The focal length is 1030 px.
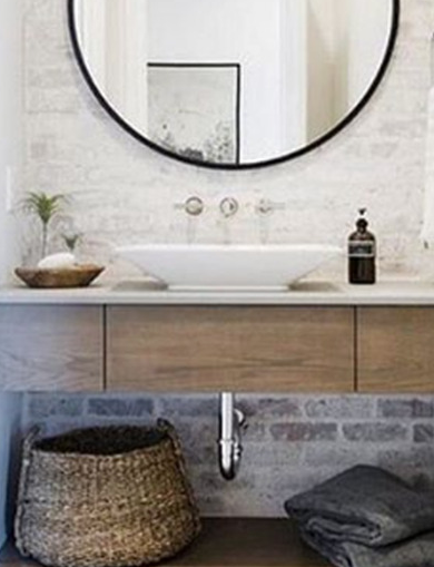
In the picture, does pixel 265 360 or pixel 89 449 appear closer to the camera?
pixel 265 360

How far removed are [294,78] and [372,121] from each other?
26 centimetres

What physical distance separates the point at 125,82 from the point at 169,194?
0.36 m

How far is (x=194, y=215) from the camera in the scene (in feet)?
9.99

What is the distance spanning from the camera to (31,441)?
277cm

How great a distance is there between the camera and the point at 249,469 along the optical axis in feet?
10.2

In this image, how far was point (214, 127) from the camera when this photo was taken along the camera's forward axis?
3.04 meters

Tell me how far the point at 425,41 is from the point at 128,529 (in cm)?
160

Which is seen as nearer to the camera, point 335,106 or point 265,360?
point 265,360

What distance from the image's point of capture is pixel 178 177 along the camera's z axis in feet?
10.0

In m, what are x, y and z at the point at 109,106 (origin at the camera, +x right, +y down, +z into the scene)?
(-0.32, -0.52, 3.03)

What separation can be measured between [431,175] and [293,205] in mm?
493

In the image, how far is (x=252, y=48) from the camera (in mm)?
3027

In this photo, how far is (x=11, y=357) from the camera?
2.48 metres

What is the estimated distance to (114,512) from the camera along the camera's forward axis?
2607 mm

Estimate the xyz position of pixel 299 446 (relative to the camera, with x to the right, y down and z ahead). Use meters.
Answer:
(0.24, 0.48, 3.10)

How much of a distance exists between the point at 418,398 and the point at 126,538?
3.26ft

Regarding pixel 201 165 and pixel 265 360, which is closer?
pixel 265 360

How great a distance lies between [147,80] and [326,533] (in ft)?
4.48

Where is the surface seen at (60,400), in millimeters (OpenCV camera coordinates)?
(-462, 343, 3104)

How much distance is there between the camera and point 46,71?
304 centimetres
